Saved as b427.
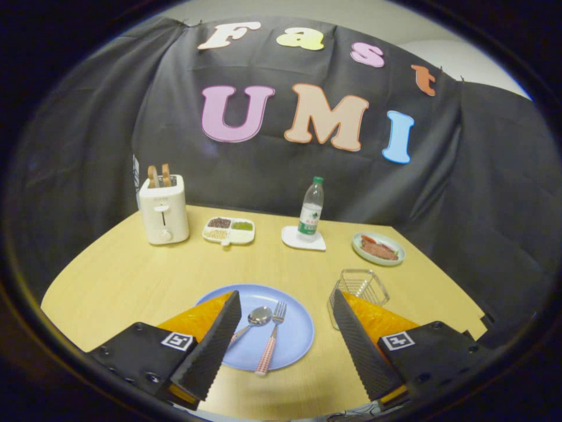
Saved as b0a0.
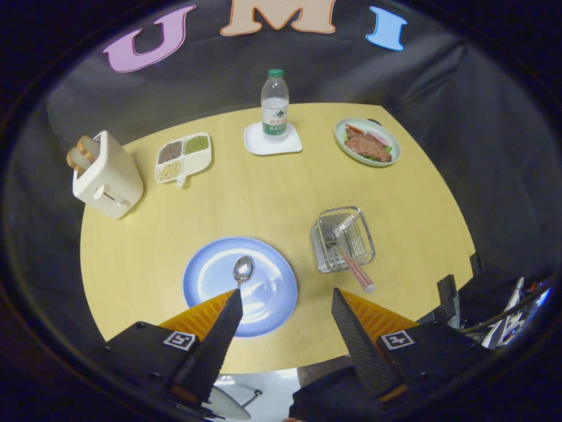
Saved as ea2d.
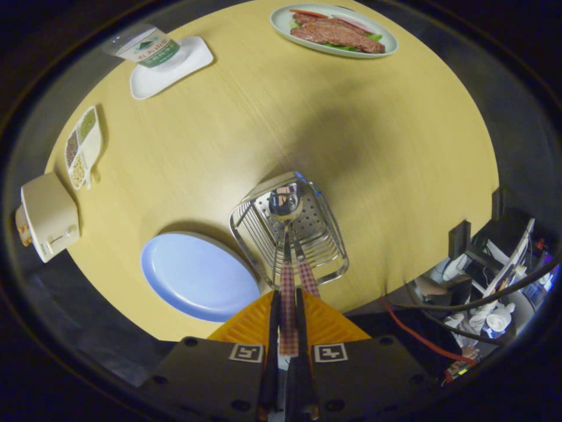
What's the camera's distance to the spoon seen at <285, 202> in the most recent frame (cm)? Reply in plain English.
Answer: Close to 23.5 centimetres.
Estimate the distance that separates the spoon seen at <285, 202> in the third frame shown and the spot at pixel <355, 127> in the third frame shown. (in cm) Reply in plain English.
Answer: Approximately 14.5 centimetres.
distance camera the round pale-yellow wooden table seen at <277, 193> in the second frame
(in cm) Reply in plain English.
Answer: Maybe 41.3 centimetres.
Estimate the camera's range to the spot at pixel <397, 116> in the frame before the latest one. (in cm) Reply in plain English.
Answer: That's 69.0 centimetres.
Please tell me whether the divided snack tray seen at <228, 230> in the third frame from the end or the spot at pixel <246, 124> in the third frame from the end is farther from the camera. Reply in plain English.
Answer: The spot at pixel <246, 124> in the third frame from the end is deeper.
